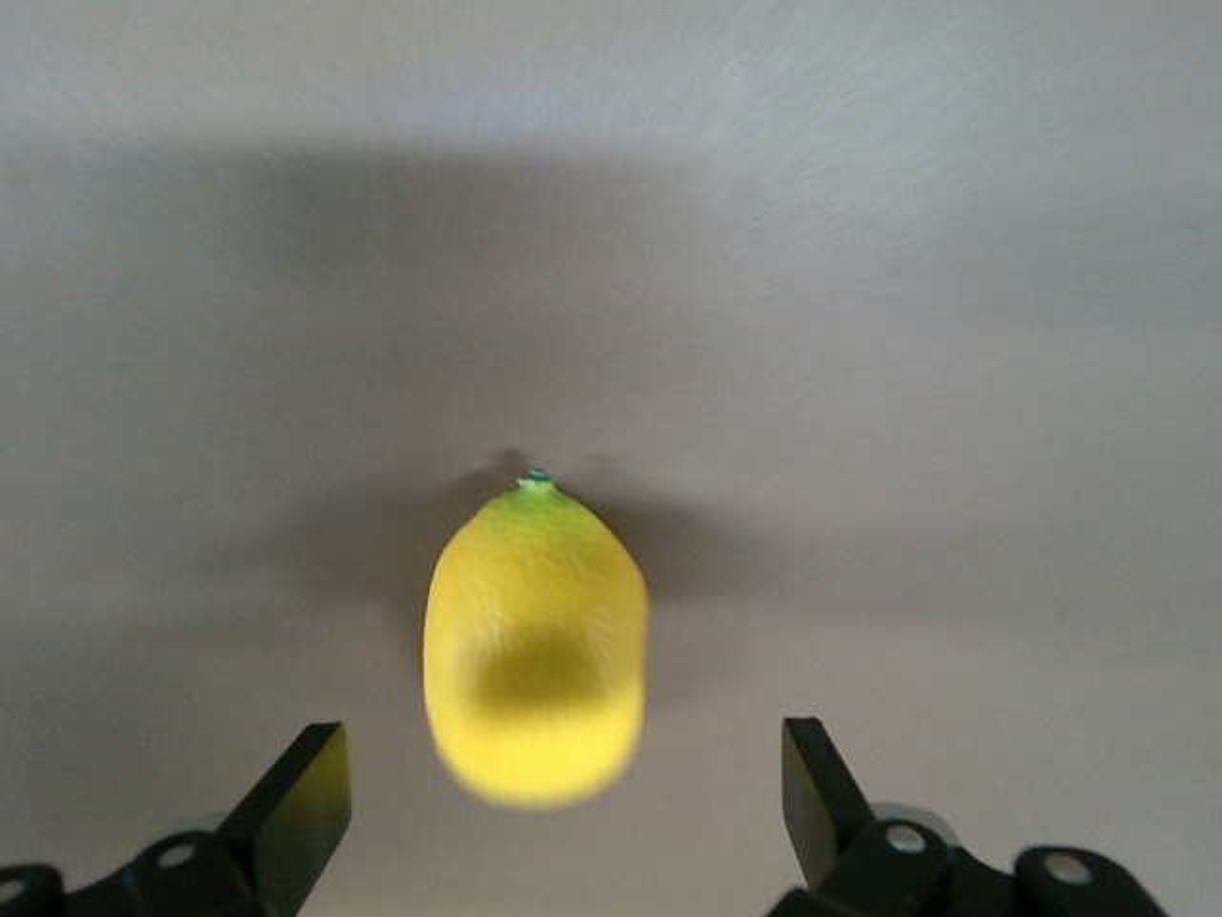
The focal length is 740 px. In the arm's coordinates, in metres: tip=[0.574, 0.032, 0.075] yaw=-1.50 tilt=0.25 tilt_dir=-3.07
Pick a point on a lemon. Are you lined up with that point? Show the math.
Lemon: at (537, 640)
Going straight down, the gripper lands at: (569, 691)
Gap right in the image ≈ -0.007 m
Gap up in the image ≈ 0.013 m
Image right, in the arm's axes = (cos(yaw), sin(yaw)) = (cos(-1.50), sin(-1.50)) = (0.071, -0.997)
Image up, in the arm's axes = (-sin(yaw), cos(yaw)) = (0.997, 0.071)
Move = gap right · image right + gap up · image up = -0.007 · (0.071, -0.997) + 0.013 · (0.997, 0.071) = (0.012, 0.008) m
Goal = tip + move = (0.574, 0.032) + (0.012, 0.008) = (0.586, 0.040) m
Distance to move = √(0.012² + 0.008²) = 0.014 m
Lined up (within 0.02 m)? 0.014 < 0.02, so yes
